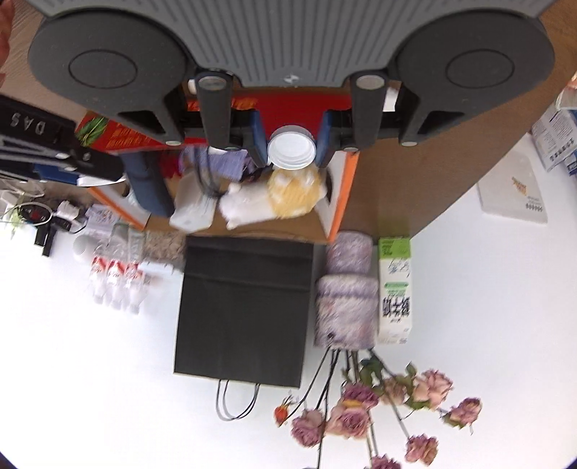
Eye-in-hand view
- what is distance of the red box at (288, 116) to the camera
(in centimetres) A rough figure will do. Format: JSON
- {"estimate_cm": 22}
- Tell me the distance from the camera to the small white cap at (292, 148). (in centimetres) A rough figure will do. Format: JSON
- {"estimate_cm": 13}
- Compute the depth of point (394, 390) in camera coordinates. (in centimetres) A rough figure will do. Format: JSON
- {"estimate_cm": 44}
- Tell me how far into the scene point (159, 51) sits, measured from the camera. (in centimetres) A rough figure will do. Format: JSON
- {"estimate_cm": 4}
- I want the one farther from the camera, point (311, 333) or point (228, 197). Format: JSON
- {"estimate": "point (311, 333)"}
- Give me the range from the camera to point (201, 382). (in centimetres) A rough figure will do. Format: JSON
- {"estimate_cm": 53}
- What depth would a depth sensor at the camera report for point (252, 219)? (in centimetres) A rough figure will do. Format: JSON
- {"estimate_cm": 33}
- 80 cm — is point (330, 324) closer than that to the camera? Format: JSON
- {"estimate": true}
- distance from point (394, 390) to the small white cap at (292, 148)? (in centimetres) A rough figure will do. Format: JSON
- {"estimate_cm": 53}
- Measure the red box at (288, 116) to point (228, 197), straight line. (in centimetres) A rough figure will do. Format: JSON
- {"estimate_cm": 14}
